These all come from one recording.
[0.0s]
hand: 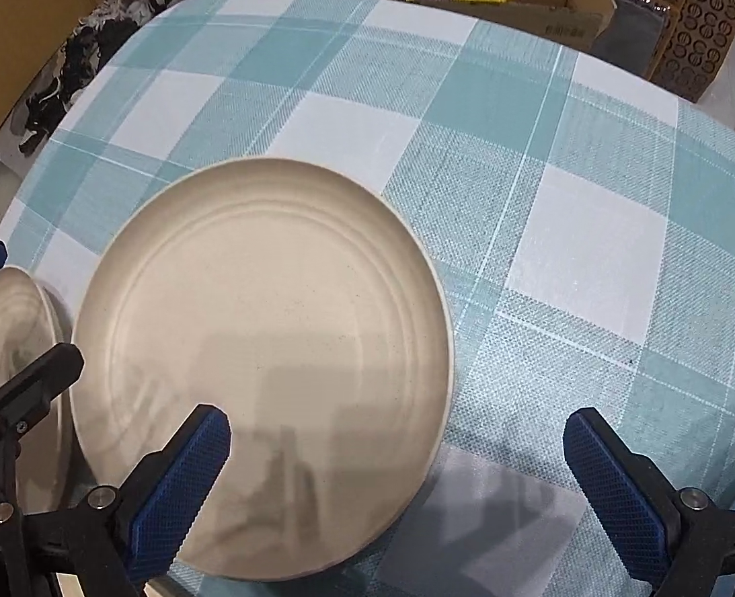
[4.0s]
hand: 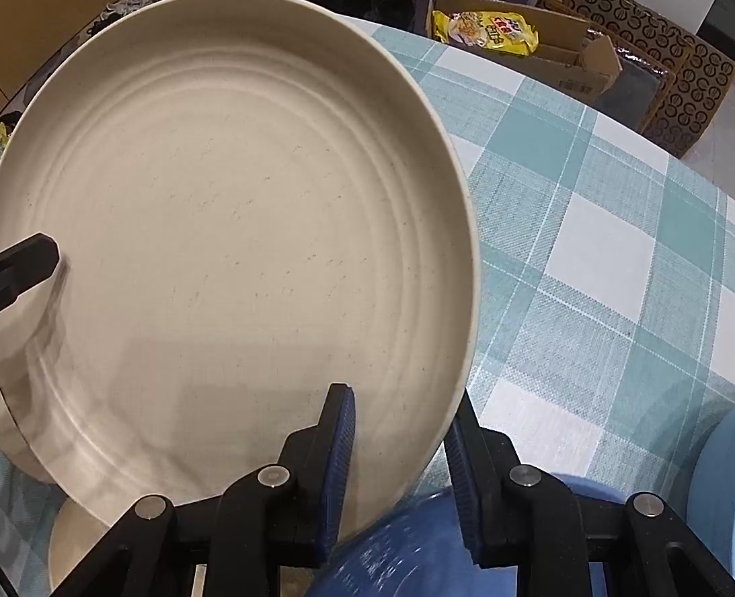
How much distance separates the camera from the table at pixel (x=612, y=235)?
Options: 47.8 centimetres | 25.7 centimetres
25.7 centimetres
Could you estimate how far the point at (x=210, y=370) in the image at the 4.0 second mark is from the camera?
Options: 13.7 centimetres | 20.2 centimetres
13.7 centimetres
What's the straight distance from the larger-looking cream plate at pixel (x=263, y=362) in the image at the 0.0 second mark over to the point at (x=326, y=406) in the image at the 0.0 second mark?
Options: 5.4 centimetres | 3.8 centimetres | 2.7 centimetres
3.8 centimetres
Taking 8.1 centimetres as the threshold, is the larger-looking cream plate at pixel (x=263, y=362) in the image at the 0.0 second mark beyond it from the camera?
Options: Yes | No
Yes
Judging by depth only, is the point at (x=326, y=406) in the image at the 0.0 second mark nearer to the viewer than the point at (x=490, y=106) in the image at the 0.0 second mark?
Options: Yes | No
Yes
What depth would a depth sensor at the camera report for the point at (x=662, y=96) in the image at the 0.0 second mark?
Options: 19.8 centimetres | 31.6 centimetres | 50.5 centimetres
19.8 centimetres
